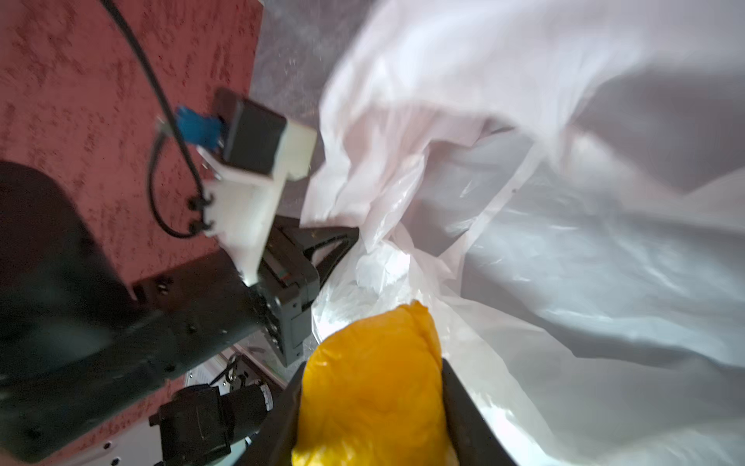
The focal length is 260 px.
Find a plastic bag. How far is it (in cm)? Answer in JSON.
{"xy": [371, 418], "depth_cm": 6.9}
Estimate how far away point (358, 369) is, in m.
0.08
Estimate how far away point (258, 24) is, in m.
0.65
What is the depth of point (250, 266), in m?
0.15
